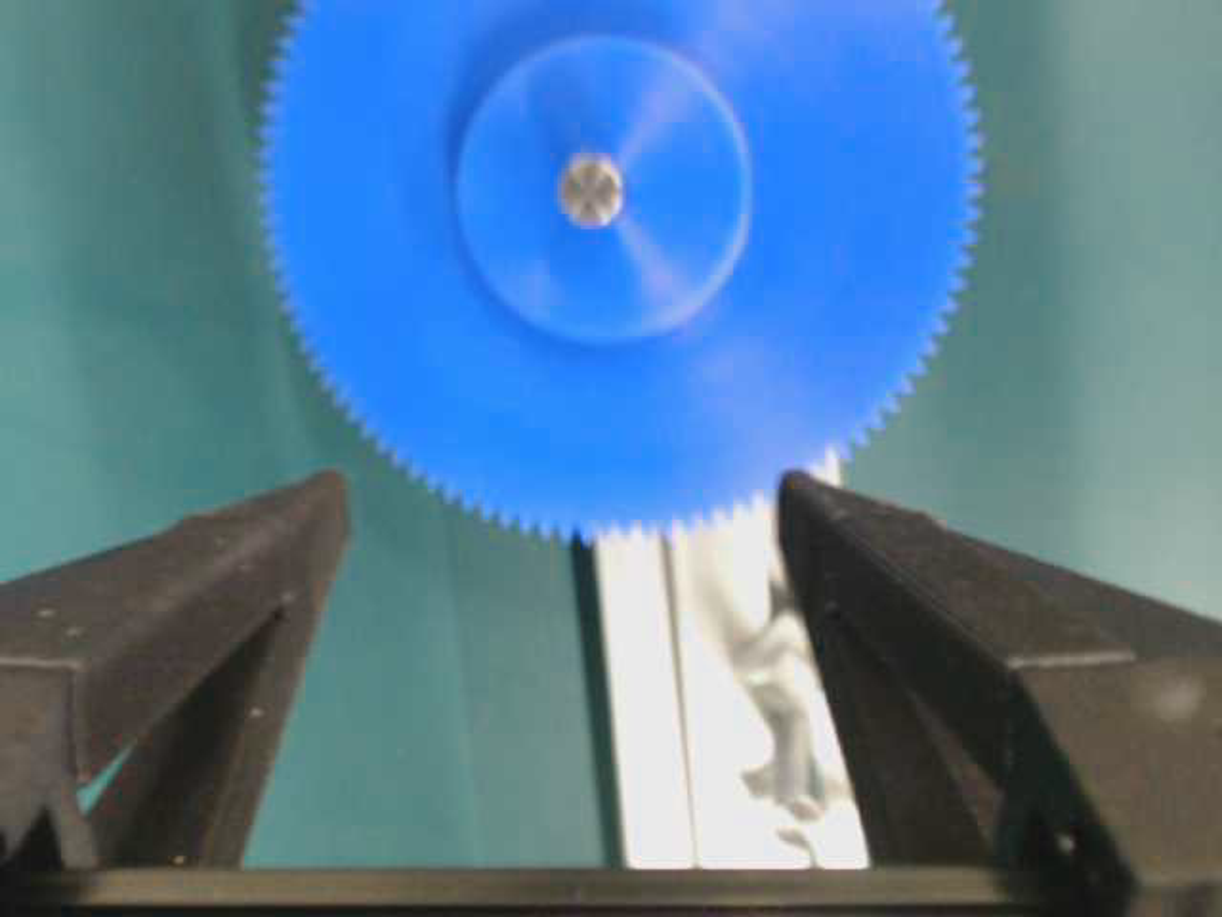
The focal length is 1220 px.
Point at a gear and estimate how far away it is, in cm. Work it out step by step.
Location: (621, 258)
Opposite edges: (277, 268), (965, 268)
Span in pixels = 965 - 277 = 688 px
Real span ~ 15.1 cm
Depth = focal length * real span / span in pixels = 1220 * 15.1 / 688 = 26.8 cm
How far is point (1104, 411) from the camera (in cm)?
30.7
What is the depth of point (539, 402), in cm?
27.2
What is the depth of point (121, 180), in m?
0.333
